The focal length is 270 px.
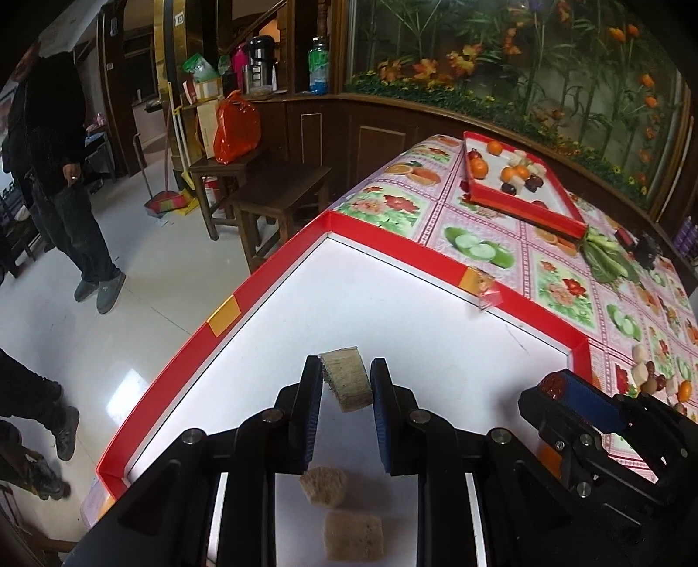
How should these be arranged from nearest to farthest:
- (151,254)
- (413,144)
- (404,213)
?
(404,213) < (413,144) < (151,254)

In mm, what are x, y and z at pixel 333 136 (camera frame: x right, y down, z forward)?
(-60, -790, 1177)

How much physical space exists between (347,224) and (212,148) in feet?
3.990

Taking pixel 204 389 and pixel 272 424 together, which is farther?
pixel 204 389

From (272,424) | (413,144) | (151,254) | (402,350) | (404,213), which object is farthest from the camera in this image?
(151,254)

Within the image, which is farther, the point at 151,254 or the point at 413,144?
the point at 151,254

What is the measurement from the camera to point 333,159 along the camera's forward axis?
1279mm

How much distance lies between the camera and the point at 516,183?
1.098 ft

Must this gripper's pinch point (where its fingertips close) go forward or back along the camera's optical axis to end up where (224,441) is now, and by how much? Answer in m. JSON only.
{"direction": "back", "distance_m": 0.060}

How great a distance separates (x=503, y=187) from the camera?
1.128ft

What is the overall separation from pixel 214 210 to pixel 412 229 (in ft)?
4.764

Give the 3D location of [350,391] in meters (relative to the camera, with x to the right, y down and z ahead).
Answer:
(0.002, 0.038, 0.102)

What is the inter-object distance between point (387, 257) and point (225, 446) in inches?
7.28

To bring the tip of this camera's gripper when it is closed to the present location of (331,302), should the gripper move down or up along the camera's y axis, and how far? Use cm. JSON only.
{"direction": "up", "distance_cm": 2.9}

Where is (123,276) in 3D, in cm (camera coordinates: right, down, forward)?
(-134.6, -11.5, 121.4)

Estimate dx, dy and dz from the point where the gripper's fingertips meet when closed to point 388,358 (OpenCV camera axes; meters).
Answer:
(0.027, 0.006, 0.037)

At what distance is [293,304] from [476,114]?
4.017ft

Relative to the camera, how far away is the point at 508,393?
0.508ft

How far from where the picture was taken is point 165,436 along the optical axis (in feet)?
0.390

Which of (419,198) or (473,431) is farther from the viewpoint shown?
(419,198)

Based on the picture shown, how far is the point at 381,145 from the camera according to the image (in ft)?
3.747

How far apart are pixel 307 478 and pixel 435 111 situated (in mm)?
1235

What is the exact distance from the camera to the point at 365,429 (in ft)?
0.449

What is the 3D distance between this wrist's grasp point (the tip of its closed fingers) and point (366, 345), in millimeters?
44

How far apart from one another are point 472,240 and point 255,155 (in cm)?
116.2

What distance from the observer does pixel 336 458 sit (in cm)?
12.5

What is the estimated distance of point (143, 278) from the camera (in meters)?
1.219
